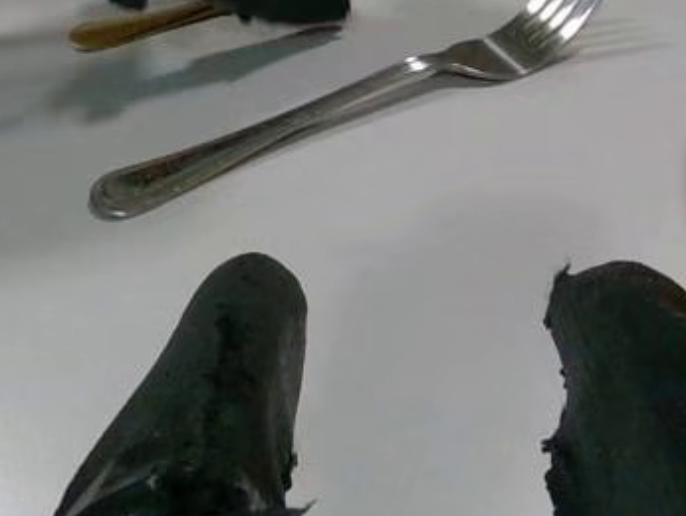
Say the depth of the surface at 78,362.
Approximately 211 millimetres

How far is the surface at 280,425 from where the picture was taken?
Approximately 79 millimetres

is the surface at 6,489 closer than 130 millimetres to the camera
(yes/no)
No

